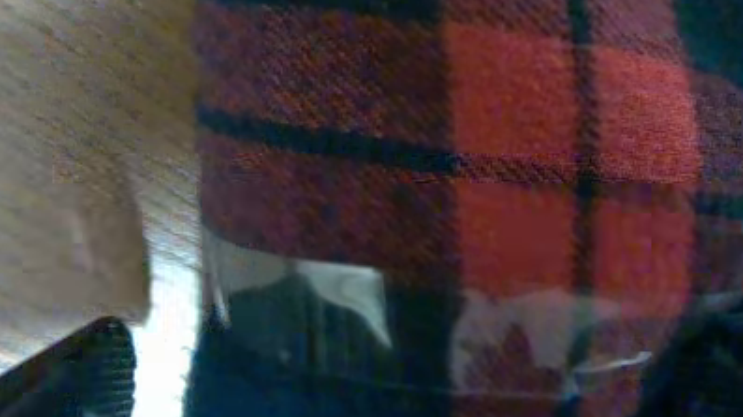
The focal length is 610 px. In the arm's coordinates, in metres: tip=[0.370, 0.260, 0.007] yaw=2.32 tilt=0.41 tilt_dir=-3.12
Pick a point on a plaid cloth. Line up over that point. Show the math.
Plaid cloth: pixel (528, 85)
Where the gripper would land: (379, 346)
Gap right in the picture ≈ 0.010 m
Gap up in the picture ≈ 0.043 m
Picture right, in the arm's axes = (cos(yaw), sin(yaw)) = (cos(2.32), sin(2.32)) = (-0.681, 0.732)
Picture up, in the arm's axes = (-sin(yaw), cos(yaw)) = (-0.732, -0.681)
Move = gap right × picture right + gap up × picture up = 0.010 × (-0.681, 0.732) + 0.043 × (-0.732, -0.681) = (-0.038, -0.022) m
New position = tip + move = (0.370, 0.260) + (-0.038, -0.022) = (0.332, 0.238) m
Length of the move = √((-0.038)² + (-0.022)²) = 0.044 m
Lined up to begin with (within 0.02 m)? 0.044 ≥ 0.02, so no
